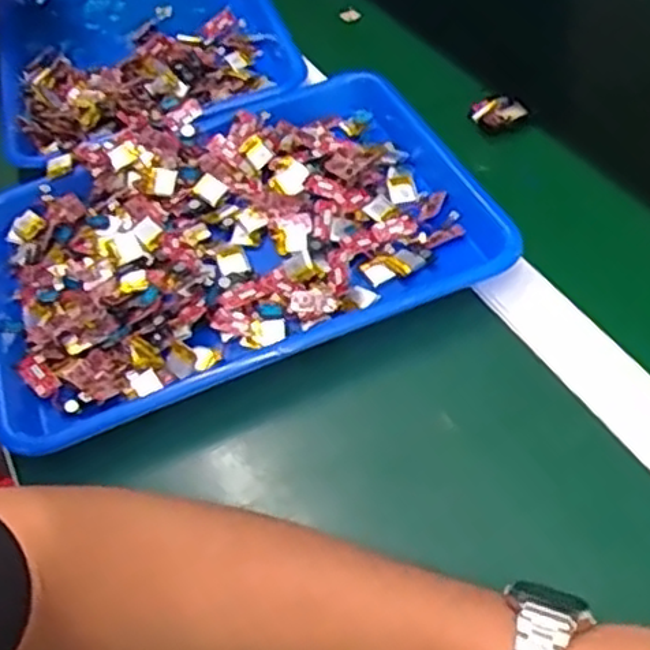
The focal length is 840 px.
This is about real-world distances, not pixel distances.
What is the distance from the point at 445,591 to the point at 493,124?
388mm

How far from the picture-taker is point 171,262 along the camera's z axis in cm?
54.9

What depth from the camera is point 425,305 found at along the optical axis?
515 millimetres

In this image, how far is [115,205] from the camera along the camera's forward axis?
1.884ft

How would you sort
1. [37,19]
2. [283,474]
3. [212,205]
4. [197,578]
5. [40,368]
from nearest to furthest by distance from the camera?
[197,578], [283,474], [40,368], [212,205], [37,19]

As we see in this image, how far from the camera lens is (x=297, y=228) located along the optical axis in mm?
567

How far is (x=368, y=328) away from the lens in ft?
1.694

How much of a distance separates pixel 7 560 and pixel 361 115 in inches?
16.74

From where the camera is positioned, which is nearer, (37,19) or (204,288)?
(204,288)

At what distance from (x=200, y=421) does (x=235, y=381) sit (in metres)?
0.032

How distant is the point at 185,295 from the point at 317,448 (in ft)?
0.433

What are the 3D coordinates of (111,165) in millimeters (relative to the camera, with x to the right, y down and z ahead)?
(-156, -116, 611)

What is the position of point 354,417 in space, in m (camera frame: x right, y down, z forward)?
(0.017, 0.052, 0.481)

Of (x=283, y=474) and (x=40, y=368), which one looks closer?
(x=283, y=474)

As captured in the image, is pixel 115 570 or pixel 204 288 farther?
pixel 204 288

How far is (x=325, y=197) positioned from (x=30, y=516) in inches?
11.78

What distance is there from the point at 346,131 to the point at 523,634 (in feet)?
1.368

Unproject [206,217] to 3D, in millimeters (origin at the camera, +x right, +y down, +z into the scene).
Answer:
(-83, -75, 590)

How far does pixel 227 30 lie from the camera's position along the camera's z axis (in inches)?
29.49

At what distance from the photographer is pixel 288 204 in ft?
1.889

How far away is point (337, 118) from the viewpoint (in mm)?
649

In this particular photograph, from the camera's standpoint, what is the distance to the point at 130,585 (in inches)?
13.72

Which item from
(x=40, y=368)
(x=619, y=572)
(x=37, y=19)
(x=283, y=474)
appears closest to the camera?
(x=619, y=572)
